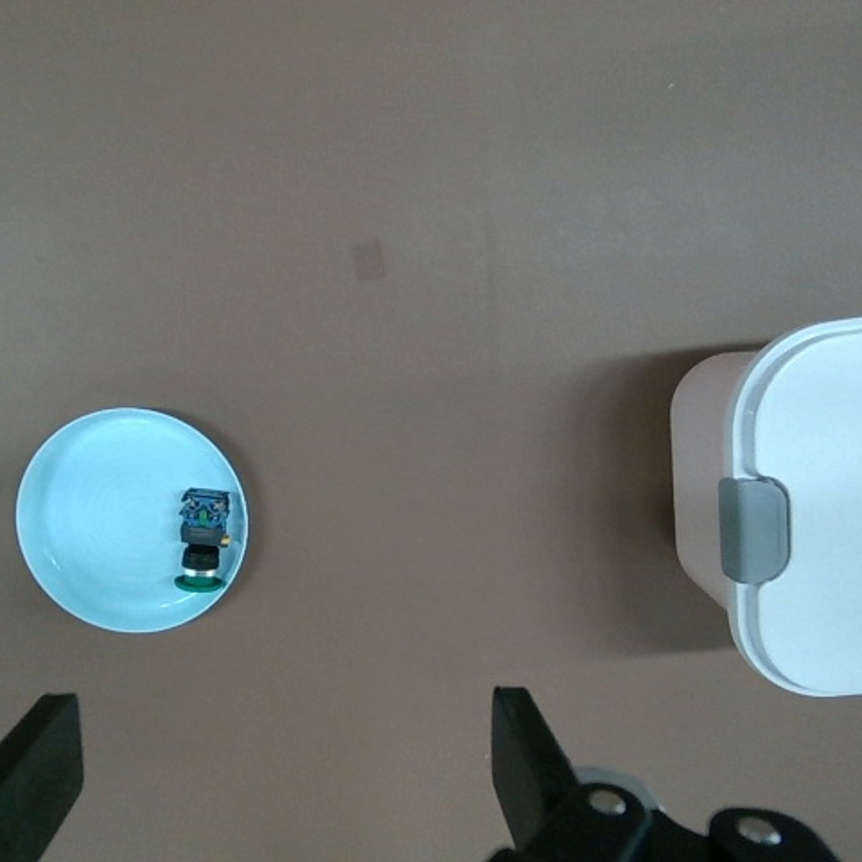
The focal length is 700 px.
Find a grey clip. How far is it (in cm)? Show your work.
Position in the image: (753, 503)
Edges: (754, 480), (754, 584)
Apparent size = 584 − 480 = 104 px
Real size ≈ 6.4 cm
Distance = focal length × real size ÷ apparent size = 700 × 6.4 ÷ 104 = 43.1 cm
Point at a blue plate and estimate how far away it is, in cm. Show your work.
Position in the image: (106, 480)
Edges: (17, 519), (248, 519)
Apparent size = 248 − 17 = 231 px
Real size ≈ 18.4 cm
Distance = focal length × real size ÷ apparent size = 700 × 18.4 ÷ 231 = 55.8 cm
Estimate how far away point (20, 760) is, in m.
0.122
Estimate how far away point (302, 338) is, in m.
0.547
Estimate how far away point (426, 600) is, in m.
0.578
